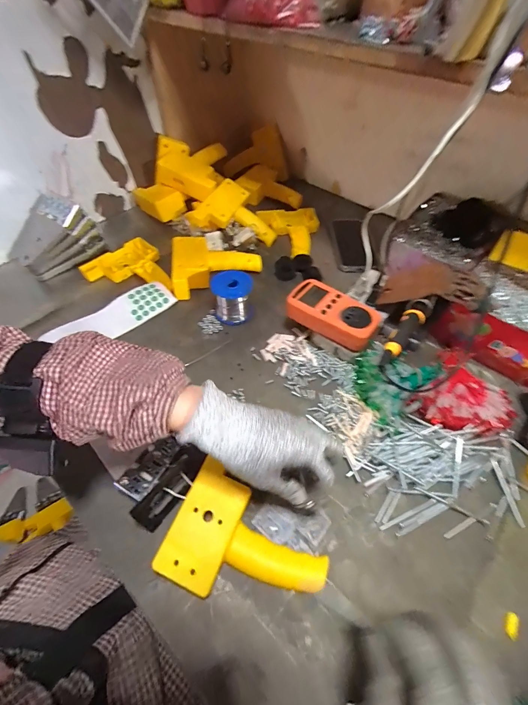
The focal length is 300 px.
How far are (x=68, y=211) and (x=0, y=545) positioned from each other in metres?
0.958

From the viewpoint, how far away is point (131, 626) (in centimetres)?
36.4

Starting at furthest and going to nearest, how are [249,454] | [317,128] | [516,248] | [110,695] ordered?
1. [317,128]
2. [516,248]
3. [110,695]
4. [249,454]

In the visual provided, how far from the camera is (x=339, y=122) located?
2.190 feet

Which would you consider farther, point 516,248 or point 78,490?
point 516,248

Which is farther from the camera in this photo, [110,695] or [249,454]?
[110,695]

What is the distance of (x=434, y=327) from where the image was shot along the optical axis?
1.478ft

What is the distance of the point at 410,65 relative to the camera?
313mm

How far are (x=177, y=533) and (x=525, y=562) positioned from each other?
13.92 inches

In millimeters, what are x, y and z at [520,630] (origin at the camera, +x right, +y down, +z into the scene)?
(233, 252, 272)

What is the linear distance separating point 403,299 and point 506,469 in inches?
9.57

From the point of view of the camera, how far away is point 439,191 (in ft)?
1.895

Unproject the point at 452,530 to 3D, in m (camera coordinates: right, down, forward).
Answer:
(0.199, 0.188, 0.317)

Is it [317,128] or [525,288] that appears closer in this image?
[525,288]

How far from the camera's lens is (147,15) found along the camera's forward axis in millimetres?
482

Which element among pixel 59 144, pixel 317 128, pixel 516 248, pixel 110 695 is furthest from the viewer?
pixel 317 128

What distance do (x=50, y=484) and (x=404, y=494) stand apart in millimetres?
1145

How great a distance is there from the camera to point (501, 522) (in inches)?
12.64

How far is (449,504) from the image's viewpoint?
1.082 ft

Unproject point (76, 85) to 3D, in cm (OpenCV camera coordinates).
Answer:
(-32.8, -46.7, 52.3)

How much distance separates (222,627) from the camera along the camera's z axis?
271mm

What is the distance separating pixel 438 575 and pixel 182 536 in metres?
0.256

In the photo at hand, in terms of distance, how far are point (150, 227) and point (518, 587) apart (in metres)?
0.851
